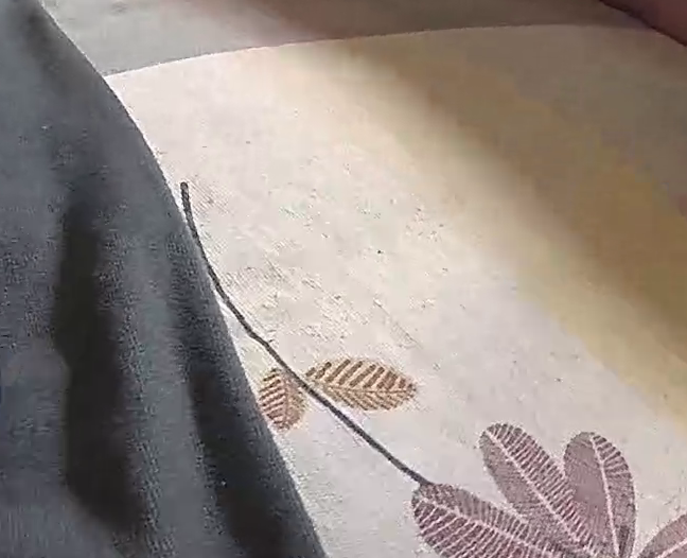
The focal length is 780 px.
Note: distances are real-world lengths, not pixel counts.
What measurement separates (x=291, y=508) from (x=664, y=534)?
0.348ft

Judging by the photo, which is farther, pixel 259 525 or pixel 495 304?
pixel 495 304

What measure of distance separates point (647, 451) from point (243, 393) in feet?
0.401

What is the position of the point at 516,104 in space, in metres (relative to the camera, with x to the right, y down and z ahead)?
(0.086, -0.091, 0.390)

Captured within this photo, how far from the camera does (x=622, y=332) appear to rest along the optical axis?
26.6cm

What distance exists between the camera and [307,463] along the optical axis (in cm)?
19.6

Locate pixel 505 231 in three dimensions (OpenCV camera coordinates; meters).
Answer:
(0.061, -0.019, 0.297)

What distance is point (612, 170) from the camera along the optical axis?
36.1cm

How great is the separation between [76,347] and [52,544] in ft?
0.201

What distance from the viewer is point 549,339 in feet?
0.832

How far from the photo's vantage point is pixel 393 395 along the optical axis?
220mm

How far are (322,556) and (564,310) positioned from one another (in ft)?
0.454

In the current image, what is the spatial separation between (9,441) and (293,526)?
72 mm

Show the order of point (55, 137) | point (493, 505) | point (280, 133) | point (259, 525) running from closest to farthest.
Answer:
point (259, 525)
point (493, 505)
point (55, 137)
point (280, 133)

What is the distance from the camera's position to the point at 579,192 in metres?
0.335

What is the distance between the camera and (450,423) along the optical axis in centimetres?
21.6

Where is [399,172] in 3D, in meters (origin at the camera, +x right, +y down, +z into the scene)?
(0.021, -0.042, 0.311)

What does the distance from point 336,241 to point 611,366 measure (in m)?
0.101

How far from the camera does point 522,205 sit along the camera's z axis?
1.029 feet

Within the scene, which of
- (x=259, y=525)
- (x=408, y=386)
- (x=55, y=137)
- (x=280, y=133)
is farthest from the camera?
(x=280, y=133)

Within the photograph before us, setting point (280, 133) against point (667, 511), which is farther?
point (280, 133)

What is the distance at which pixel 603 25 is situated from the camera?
0.554 m

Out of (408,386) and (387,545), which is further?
(408,386)
